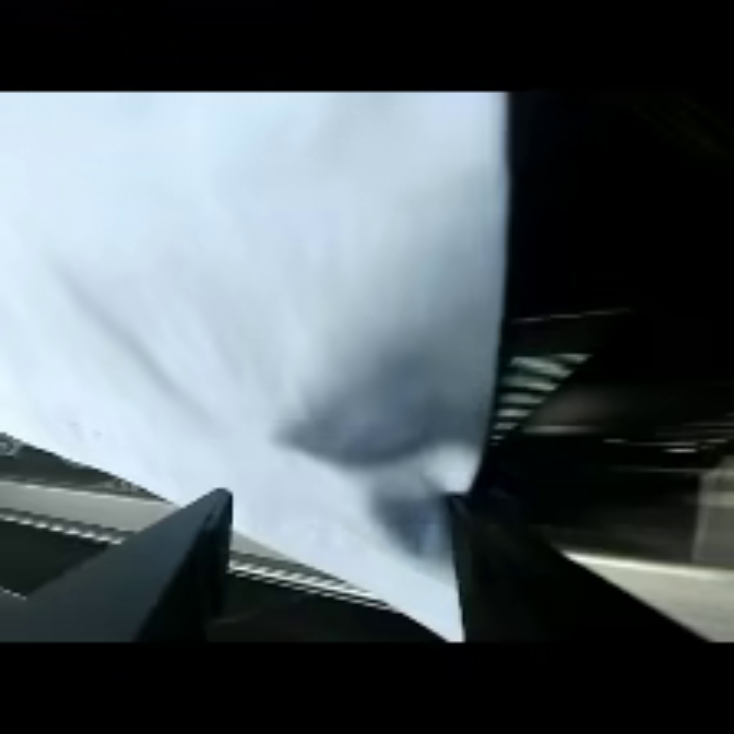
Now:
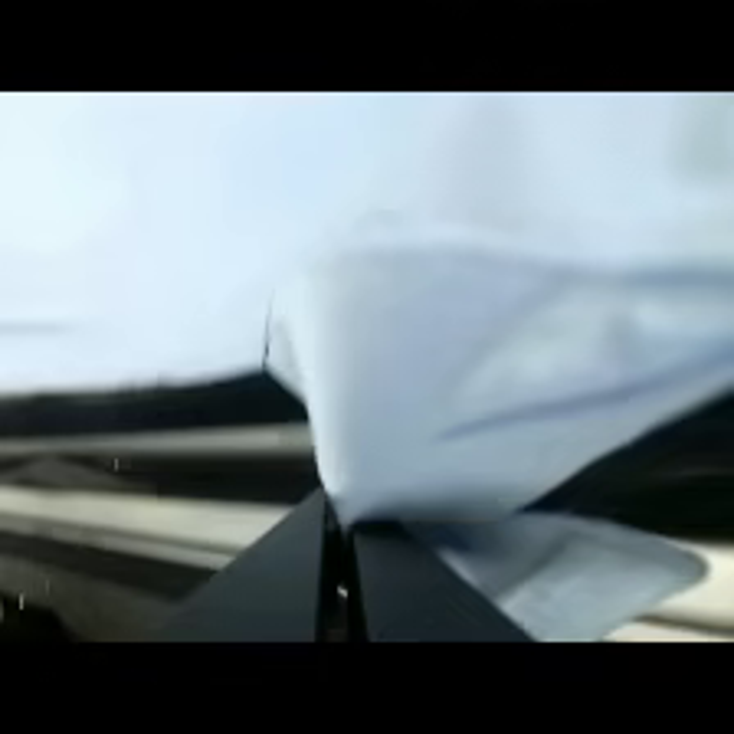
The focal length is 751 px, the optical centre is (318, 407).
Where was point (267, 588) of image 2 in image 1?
on the gripper
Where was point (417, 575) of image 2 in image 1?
on the gripper
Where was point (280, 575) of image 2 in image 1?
on the gripper
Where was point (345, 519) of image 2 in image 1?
on the gripper
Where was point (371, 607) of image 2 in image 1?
on the gripper
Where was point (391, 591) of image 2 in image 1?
on the gripper
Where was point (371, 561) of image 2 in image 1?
on the gripper
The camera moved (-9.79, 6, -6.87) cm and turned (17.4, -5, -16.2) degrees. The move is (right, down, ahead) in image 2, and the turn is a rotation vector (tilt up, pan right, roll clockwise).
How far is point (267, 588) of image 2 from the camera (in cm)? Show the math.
Same point in image 1: it moves with the camera, so can't triangulate
Estimated depth ≈ 11.4 cm
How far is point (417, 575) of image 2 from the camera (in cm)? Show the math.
Same point in image 1: it moves with the camera, so can't triangulate
Estimated depth ≈ 11.9 cm
